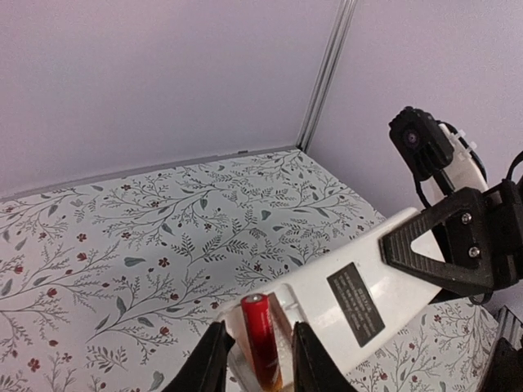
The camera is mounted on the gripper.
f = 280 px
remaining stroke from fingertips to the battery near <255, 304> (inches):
0.2
